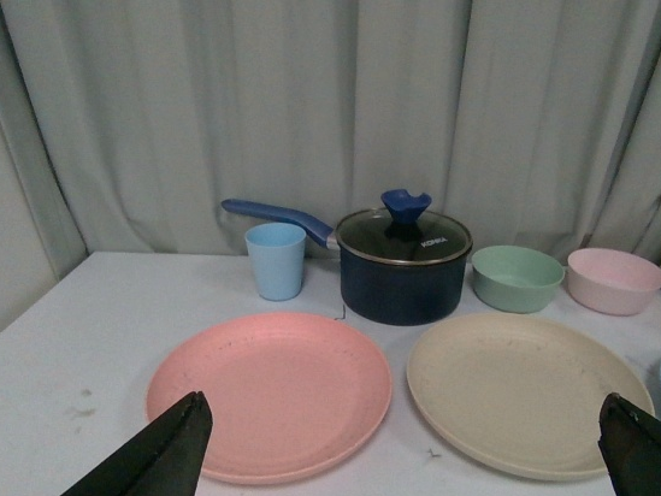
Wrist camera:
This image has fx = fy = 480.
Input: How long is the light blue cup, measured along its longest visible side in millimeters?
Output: 102 millimeters
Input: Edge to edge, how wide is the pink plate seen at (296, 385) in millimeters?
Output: 218 millimeters
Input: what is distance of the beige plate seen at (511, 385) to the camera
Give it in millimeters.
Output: 480 millimeters
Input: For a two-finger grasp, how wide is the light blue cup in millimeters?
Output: 64 millimeters
